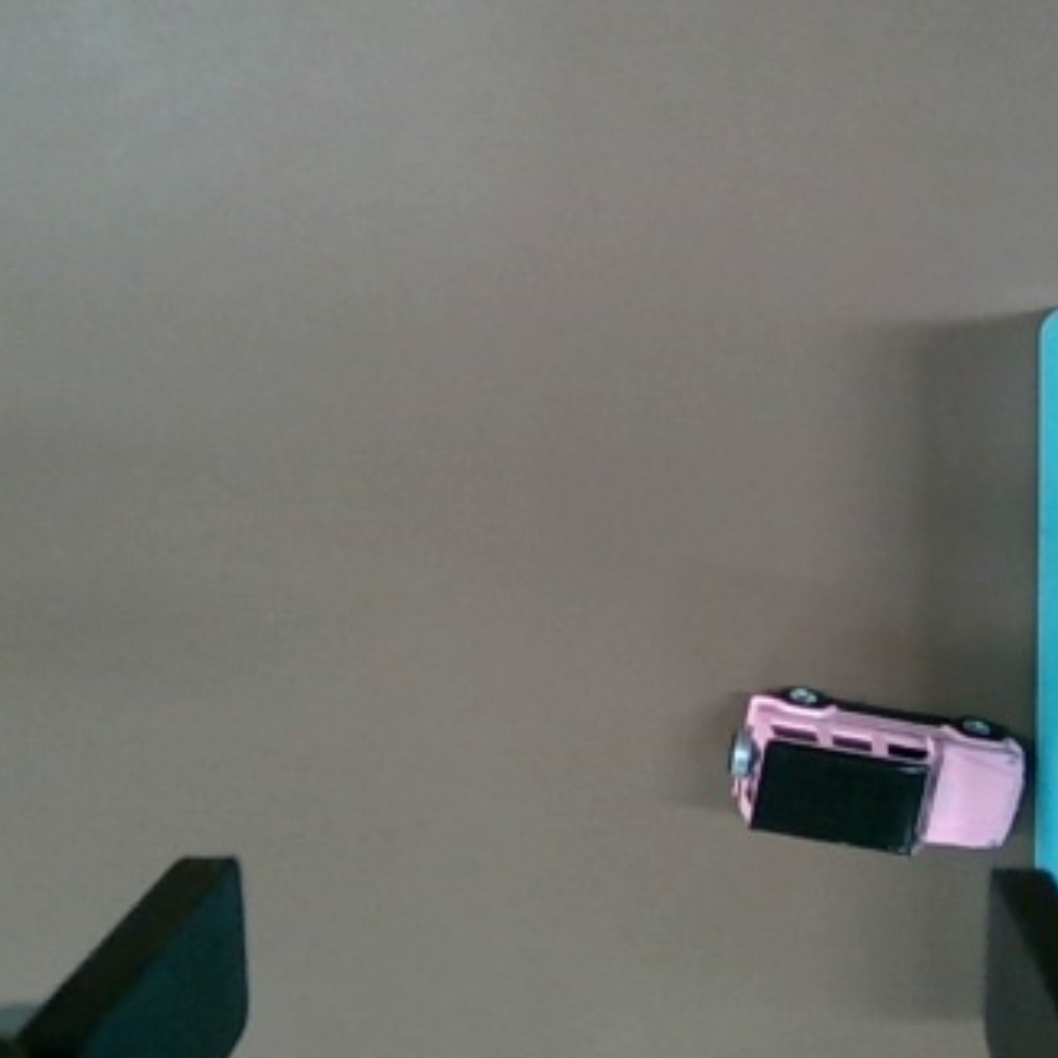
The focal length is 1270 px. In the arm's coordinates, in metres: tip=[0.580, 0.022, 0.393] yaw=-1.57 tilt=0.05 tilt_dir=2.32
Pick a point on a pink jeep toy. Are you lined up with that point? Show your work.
Pink jeep toy: pixel (827, 769)
Going straight down, the gripper lands at: (708, 433)
Gap right in the picture: about 0.050 m
Gap up in the picture: about -0.138 m
Picture right, in the arm's axes = (cos(yaw), sin(yaw)) = (cos(-1.57), sin(-1.57)) = (0.001, -1.000)
Picture up, in the arm's axes = (-sin(yaw), cos(yaw)) = (1.000, 0.001)
Move = gap right * picture right + gap up * picture up = 0.050 * (0.001, -1.000) + (-0.138) * (1.000, 0.001) = (-0.138, -0.050) m
Goal = tip + move = (0.580, 0.022) + (-0.138, -0.050) = (0.442, -0.028) m
Distance to move = sqrt((-0.138)^2 + (-0.050)^2) = 0.147 m
Lined up (within 0.02 m)? 0.147 >= 0.02, so no
